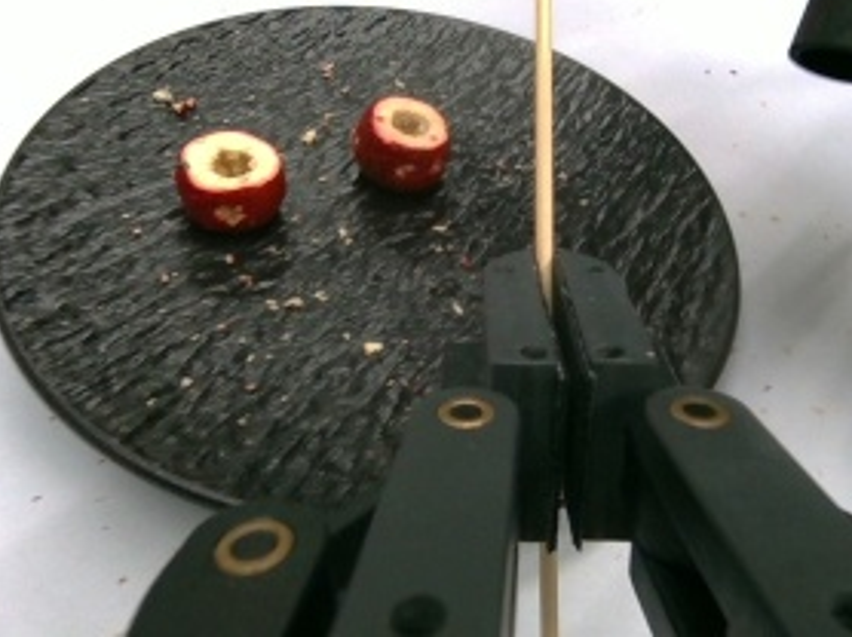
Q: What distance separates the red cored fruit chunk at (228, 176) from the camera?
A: It's roughly 19.0cm from the lens.
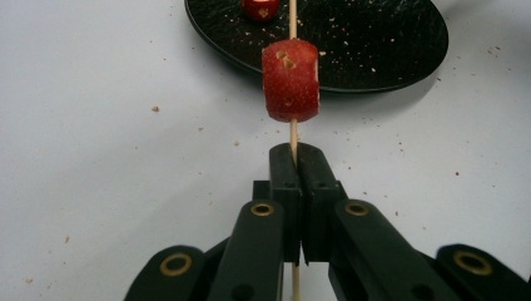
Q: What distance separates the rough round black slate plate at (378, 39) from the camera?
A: It's roughly 21.7cm from the lens.
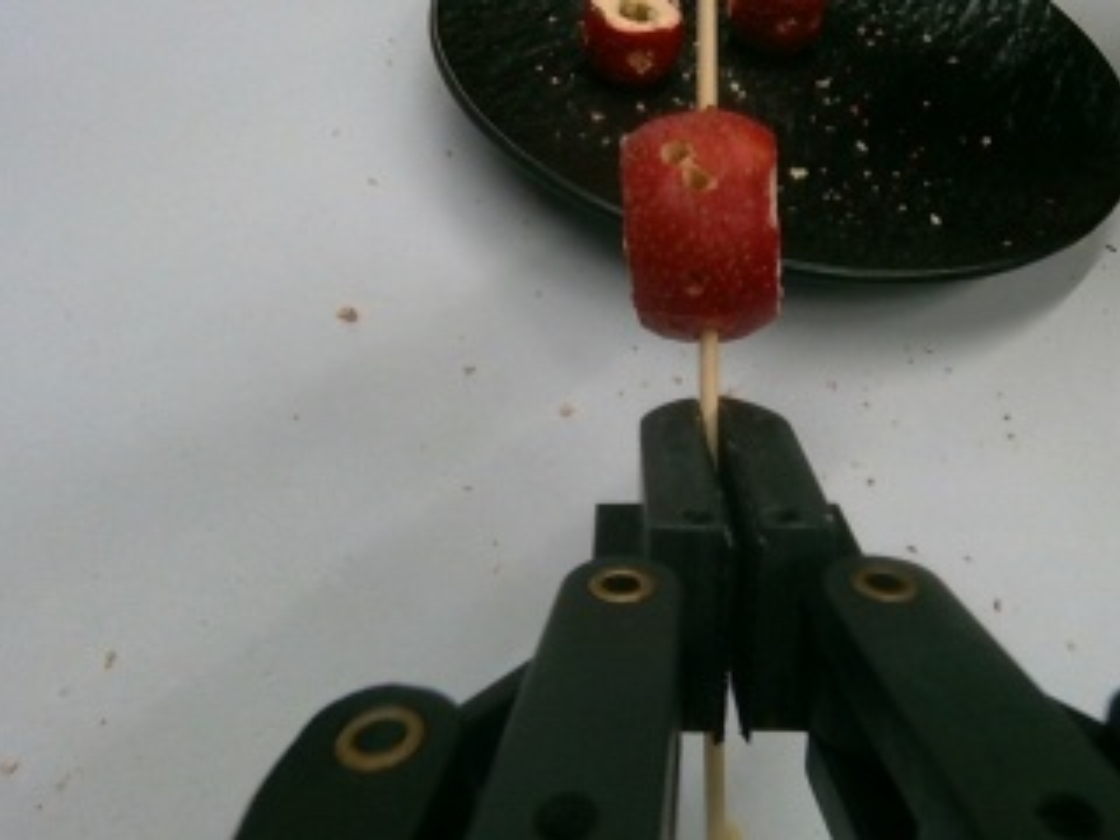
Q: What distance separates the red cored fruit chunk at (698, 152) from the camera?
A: It's roughly 8.0cm from the lens.
